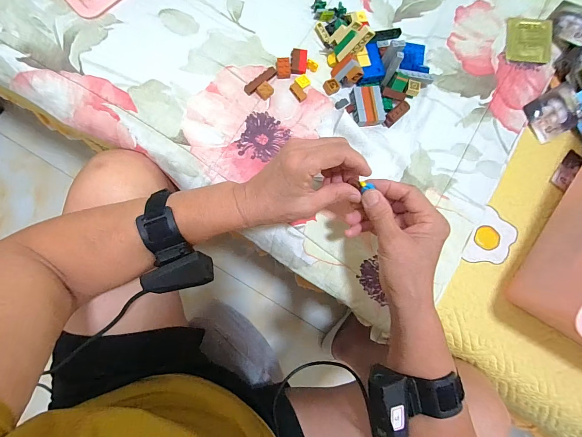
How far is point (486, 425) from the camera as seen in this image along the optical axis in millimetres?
342

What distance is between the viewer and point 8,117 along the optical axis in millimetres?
780

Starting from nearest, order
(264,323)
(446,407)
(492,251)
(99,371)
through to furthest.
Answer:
(446,407) < (99,371) < (492,251) < (264,323)

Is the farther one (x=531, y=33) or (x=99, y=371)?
(x=531, y=33)

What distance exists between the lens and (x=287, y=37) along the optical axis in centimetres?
40.8

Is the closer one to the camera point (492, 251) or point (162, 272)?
point (162, 272)

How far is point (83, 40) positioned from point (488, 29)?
1.793 ft

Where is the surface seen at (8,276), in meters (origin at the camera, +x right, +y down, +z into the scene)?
(-0.228, 0.047, 0.223)

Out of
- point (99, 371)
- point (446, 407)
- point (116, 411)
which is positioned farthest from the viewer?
point (99, 371)

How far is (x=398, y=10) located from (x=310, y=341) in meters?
0.739

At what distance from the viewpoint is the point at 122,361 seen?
0.385 m

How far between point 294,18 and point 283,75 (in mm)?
88

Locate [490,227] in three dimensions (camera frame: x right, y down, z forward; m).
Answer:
(0.261, 0.014, 0.406)

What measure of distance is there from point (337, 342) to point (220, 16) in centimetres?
70.7

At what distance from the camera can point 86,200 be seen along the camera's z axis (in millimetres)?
321

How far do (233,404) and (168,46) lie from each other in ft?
1.534

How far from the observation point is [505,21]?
446 mm

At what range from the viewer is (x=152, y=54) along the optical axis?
37.3 cm

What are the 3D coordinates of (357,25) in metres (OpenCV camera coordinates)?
(0.081, -0.238, 0.382)

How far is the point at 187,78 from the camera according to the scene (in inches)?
14.86

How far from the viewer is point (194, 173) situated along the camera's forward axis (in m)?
0.370

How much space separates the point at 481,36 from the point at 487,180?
8.17 inches

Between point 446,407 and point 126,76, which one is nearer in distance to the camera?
point 446,407
